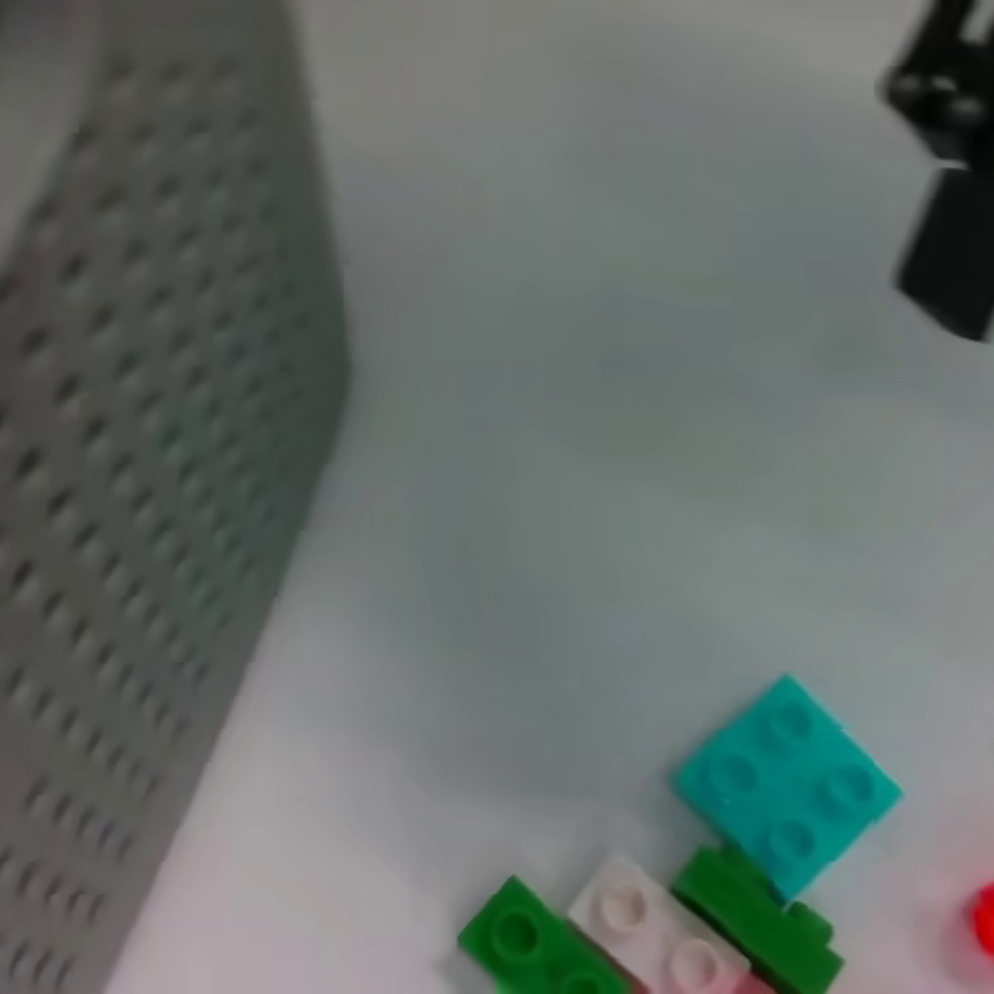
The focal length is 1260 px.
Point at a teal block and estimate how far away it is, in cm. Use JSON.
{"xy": [779, 781], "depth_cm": 23.8}
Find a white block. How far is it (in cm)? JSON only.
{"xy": [655, 941], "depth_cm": 22.6}
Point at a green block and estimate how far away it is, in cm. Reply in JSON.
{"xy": [516, 941], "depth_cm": 22.6}
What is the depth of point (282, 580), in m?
0.255
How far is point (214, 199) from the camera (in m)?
0.171
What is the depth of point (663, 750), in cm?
24.8
